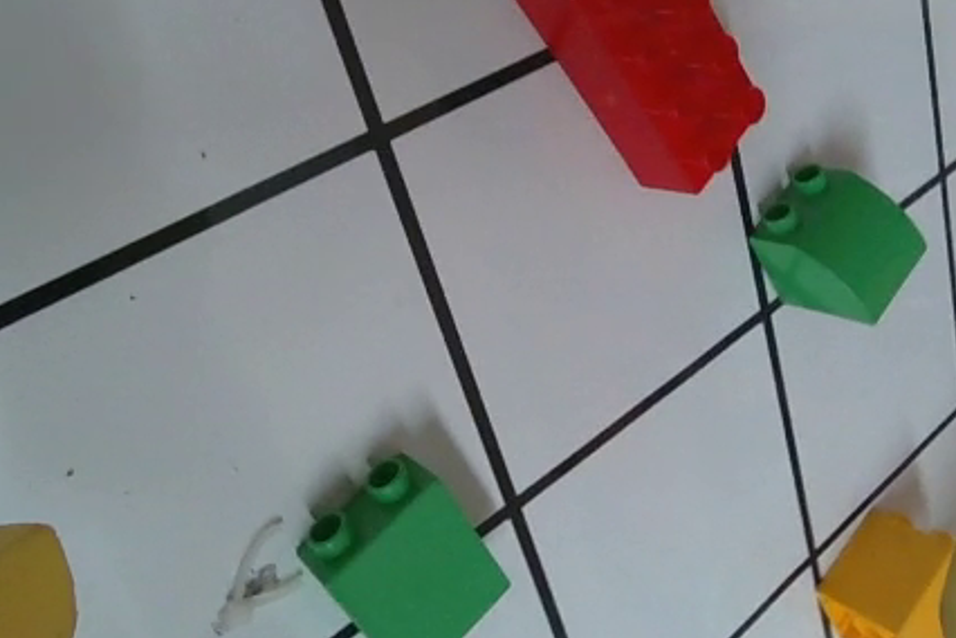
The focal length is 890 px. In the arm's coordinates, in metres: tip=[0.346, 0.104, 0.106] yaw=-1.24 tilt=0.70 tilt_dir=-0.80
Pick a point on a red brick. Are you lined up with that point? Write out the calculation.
Red brick: pixel (638, 41)
Spot straight below the gripper: (198, 356)
Error right in the image ≈ 0.089 m
Error up in the image ≈ 0.060 m
Image right, in the arm's axes = (cos(yaw), sin(yaw)) = (cos(-1.24), sin(-1.24)) = (0.325, -0.946)
Image up, in the arm's axes = (-sin(yaw), cos(yaw)) = (0.946, 0.325)
Move = error right · image right + error up · image up = 0.089 · (0.325, -0.946) + 0.060 · (0.946, 0.325) = (0.086, -0.065) m
Target = tip + move = (0.346, 0.104) + (0.086, -0.065) = (0.432, 0.039) m
Length of the move = √(0.086² + (-0.065)²) = 0.108 m
Lined up (within 0.02 m)? 0.108 ≥ 0.02, so no
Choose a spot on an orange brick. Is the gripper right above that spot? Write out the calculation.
Orange brick: pixel (885, 596)
Spot straight below the gripper: (198, 356)
Error right in the image ≈ 0.214 m
Error up in the image ≈ -0.118 m
Image right, in the arm's axes = (cos(yaw), sin(yaw)) = (cos(-1.24), sin(-1.24)) = (0.325, -0.946)
Image up, in the arm's axes = (-sin(yaw), cos(yaw)) = (0.946, 0.325)
Move = error right · image right + error up · image up = 0.214 · (0.325, -0.946) + (-0.118) · (0.946, 0.325) = (-0.042, -0.241) m
Target = tip + move = (0.346, 0.104) + (-0.042, -0.241) = (0.304, -0.137) m
Length of the move = √((-0.042)² + (-0.241)²) = 0.245 m
Lined up (within 0.02 m)? 0.245 ≥ 0.02, so no
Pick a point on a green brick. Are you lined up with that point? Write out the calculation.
Green brick: pixel (835, 245)
Spot straight below the gripper: (198, 356)
Error right in the image ≈ 0.166 m
Error up in the image ≈ 0.007 m
Image right, in the arm's axes = (cos(yaw), sin(yaw)) = (cos(-1.24), sin(-1.24)) = (0.325, -0.946)
Image up, in the arm's axes = (-sin(yaw), cos(yaw)) = (0.946, 0.325)
Move = error right · image right + error up · image up = 0.166 · (0.325, -0.946) + 0.007 · (0.946, 0.325) = (0.061, -0.155) m
Target = tip + move = (0.346, 0.104) + (0.061, -0.155) = (0.407, -0.051) m
Length of the move = √(0.061² + (-0.155)²) = 0.167 m
Lined up (within 0.02 m)? 0.167 ≥ 0.02, so no
